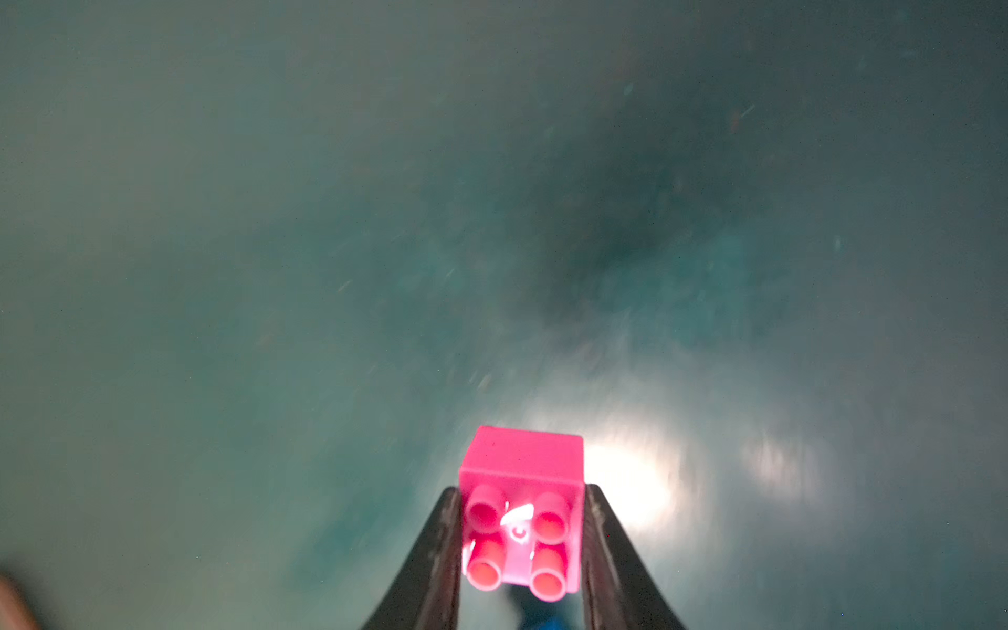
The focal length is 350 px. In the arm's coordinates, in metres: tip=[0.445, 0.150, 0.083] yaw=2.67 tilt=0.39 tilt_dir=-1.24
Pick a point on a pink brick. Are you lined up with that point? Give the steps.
Pink brick: at (517, 464)
Spot straight below the gripper: (509, 512)
Gap right in the image ≈ 0.003 m
Gap up in the image ≈ 0.016 m
Image right, in the arm's axes = (cos(yaw), sin(yaw)) = (cos(2.67), sin(2.67)) = (-0.891, 0.454)
Image up, in the arm's axes = (-sin(yaw), cos(yaw)) = (-0.454, -0.891)
Move = gap right · image right + gap up · image up = 0.003 · (-0.891, 0.454) + 0.016 · (-0.454, -0.891) = (-0.010, -0.013) m
Target = tip + move = (0.445, 0.150) + (-0.010, -0.013) = (0.435, 0.137) m
Distance to move = √((-0.010)² + (-0.013)²) = 0.016 m
Lined up (within 0.02 m)? 0.016 < 0.02, so yes
